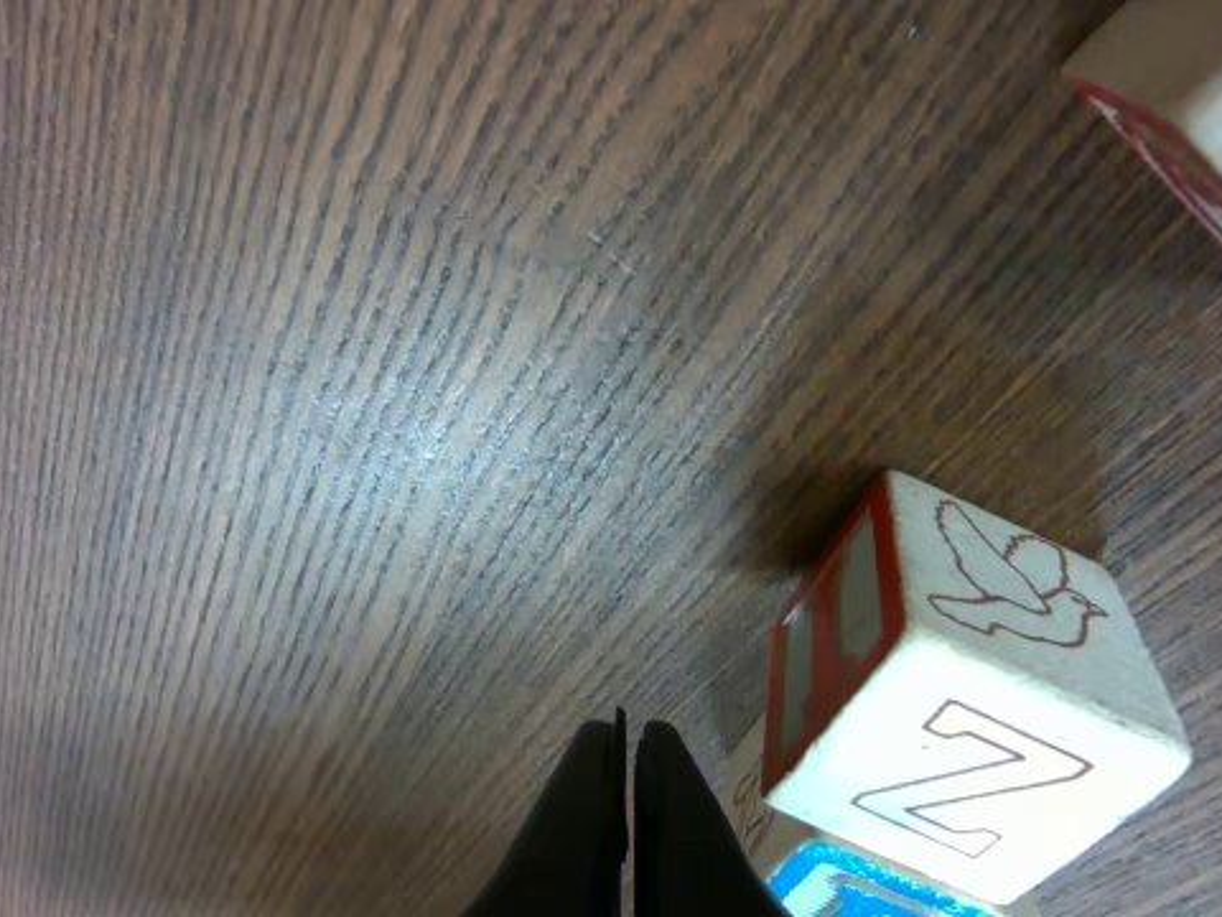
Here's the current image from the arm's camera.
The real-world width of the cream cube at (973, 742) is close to 4.4 centimetres.
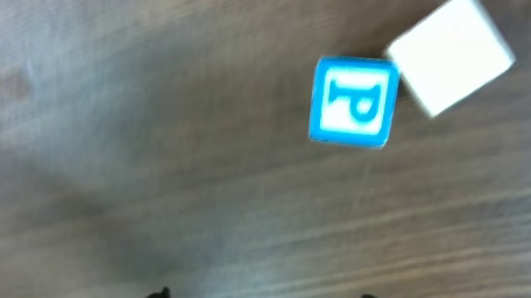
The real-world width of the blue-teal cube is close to 3.0 centimetres.
